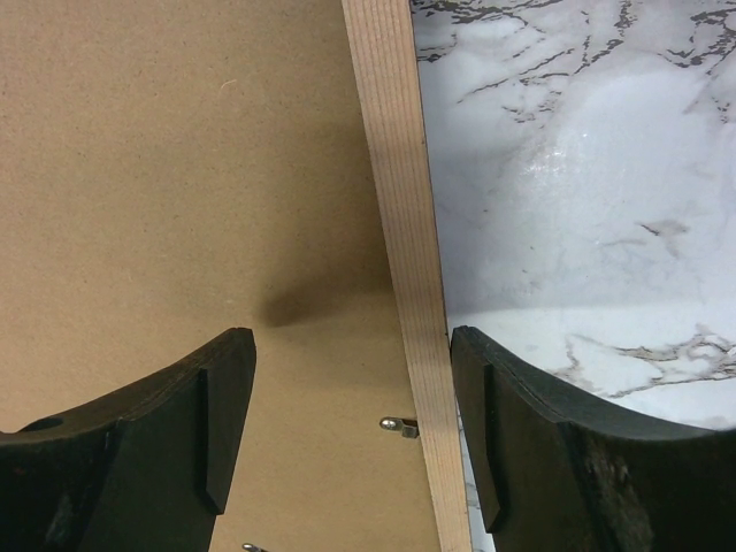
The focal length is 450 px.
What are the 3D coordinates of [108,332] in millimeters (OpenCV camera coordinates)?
(-103, 21, 176)

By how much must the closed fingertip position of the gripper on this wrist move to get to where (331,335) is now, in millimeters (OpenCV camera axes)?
(-8, 1, 15)

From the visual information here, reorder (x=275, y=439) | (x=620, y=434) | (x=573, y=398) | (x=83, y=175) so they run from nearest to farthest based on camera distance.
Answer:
1. (x=620, y=434)
2. (x=573, y=398)
3. (x=83, y=175)
4. (x=275, y=439)

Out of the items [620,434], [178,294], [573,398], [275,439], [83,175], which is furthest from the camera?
[275,439]

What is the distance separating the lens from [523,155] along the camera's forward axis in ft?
0.43

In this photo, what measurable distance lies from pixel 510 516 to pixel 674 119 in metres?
0.11

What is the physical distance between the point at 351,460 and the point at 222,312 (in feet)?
0.29

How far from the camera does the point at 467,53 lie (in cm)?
11.8

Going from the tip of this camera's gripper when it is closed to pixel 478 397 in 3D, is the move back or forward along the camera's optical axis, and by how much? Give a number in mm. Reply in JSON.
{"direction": "back", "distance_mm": 34}

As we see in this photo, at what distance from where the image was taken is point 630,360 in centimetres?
16.7

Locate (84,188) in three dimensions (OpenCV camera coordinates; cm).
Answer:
(-9.3, -2.9, 14.5)

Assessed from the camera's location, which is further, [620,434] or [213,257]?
[213,257]

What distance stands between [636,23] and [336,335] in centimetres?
12.7

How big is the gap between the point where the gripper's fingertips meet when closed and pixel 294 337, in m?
0.03

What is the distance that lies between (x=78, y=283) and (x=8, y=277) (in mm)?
28

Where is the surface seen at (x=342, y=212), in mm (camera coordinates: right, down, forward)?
(-9, -20, 139)

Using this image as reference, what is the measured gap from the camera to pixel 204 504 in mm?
103

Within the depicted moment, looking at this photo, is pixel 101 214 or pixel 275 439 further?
pixel 275 439

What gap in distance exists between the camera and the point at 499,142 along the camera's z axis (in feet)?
0.42

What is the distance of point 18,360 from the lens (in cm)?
18.9

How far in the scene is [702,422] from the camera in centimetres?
18.0

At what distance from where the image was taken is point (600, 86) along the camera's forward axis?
119 millimetres

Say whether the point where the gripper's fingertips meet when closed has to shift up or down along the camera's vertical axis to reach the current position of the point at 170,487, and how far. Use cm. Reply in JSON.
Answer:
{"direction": "down", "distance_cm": 2.1}

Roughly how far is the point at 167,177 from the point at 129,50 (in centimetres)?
3.6

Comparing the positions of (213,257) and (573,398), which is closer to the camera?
(573,398)

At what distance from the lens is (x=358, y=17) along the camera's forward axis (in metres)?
0.11
